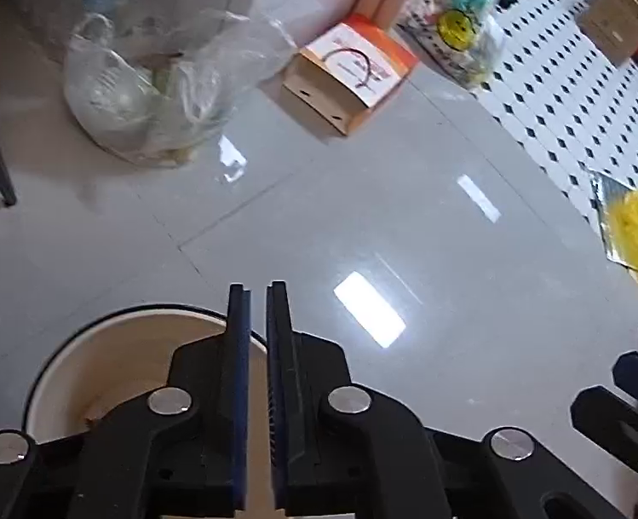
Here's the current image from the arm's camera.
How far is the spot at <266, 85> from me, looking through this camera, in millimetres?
I'd say 1148mm.
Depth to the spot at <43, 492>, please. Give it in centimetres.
The spot at <43, 492> sits about 6.5cm away.
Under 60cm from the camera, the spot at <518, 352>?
No
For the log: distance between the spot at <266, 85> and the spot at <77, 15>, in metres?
The distance is about 0.474m.
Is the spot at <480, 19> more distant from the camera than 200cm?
No
